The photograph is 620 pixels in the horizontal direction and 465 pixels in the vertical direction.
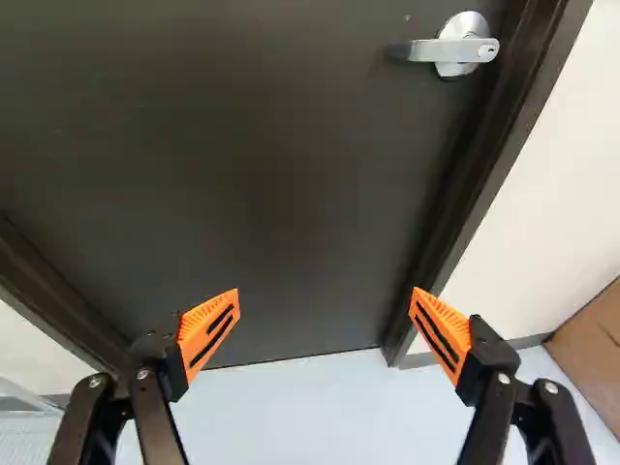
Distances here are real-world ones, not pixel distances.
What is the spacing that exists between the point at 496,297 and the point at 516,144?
0.546 m

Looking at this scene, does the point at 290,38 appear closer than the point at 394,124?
Yes

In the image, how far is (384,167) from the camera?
0.461 metres

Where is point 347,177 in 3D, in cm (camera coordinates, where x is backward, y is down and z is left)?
(-46.5, -12.9, -6.0)

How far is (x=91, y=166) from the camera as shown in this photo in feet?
1.270

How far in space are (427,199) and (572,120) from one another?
263 millimetres

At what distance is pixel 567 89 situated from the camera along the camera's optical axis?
352 millimetres

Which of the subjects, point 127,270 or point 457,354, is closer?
point 457,354

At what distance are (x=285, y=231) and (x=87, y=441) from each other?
1.515 ft

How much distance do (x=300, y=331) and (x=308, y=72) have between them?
2.454 ft

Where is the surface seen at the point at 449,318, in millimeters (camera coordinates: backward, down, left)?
(-140, 47, -80)

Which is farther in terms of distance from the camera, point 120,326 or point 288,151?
point 120,326

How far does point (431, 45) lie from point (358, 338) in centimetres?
89.1

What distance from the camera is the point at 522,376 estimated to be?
89.5 centimetres

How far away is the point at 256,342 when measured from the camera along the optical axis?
0.829m

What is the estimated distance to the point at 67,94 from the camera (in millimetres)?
320

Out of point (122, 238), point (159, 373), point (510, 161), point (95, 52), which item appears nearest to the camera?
point (159, 373)

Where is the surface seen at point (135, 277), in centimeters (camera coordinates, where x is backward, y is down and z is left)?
(-55.9, 8.7, 44.3)

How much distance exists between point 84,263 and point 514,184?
0.941 metres

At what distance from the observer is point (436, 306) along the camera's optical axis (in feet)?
0.494

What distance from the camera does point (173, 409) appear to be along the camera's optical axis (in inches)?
31.25

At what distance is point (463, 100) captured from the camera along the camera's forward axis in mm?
400

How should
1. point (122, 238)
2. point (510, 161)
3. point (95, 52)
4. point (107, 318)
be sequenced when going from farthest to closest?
point (107, 318), point (122, 238), point (510, 161), point (95, 52)
